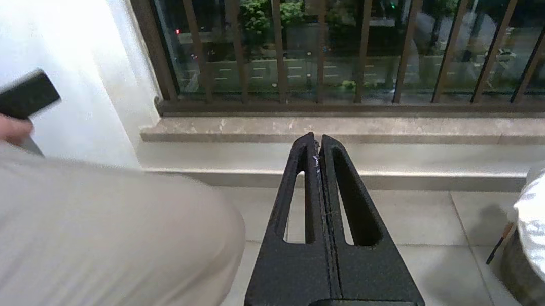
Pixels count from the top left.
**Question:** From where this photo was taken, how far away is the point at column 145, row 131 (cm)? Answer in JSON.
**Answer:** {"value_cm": 115.5}

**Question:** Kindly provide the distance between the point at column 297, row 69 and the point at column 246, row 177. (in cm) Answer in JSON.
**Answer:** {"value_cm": 44.4}

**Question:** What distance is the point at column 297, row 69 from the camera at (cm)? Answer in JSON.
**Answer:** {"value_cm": 107.7}

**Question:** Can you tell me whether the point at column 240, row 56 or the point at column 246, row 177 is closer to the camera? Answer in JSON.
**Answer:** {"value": "point at column 240, row 56"}

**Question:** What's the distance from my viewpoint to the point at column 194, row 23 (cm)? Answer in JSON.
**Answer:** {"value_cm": 102.6}

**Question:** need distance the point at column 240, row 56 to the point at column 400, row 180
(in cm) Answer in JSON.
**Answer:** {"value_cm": 70.7}

